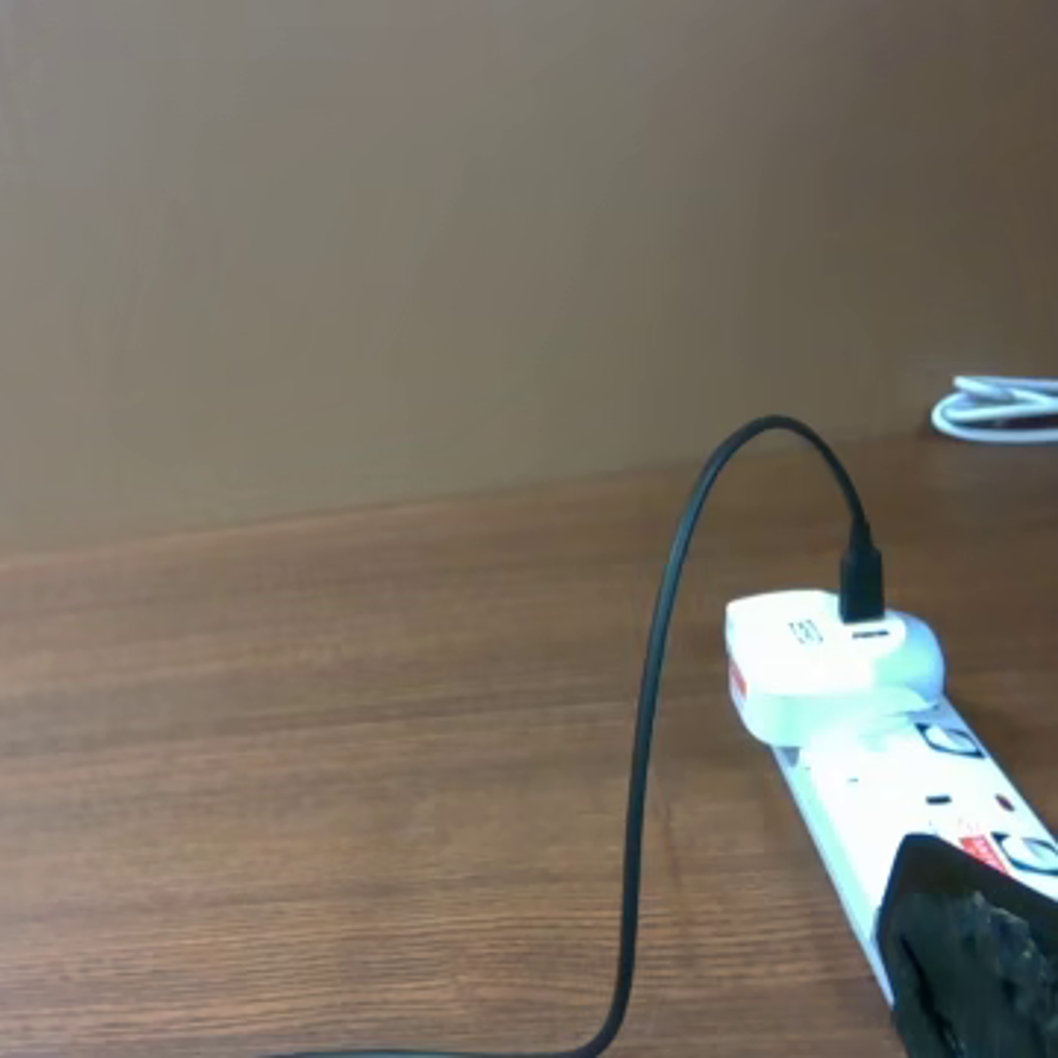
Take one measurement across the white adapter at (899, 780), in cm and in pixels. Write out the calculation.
Real size ~ 6.9 cm
Edge pixels: (809, 828), (979, 740)
Size in the image = sqrt((979 - 809)**2 + (828 - 740)**2) = 191 px
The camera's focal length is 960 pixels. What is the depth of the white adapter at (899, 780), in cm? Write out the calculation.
Depth = focal length * real size / size in the image = 960 * 6.9 / 191 = 34.7 cm
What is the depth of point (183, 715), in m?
0.45
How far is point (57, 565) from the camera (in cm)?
62.5
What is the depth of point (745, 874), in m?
0.32
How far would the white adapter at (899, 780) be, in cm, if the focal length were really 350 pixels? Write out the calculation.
Depth = focal length * real size / size in the image = 350 * 6.9 / 191 = 12.6 cm
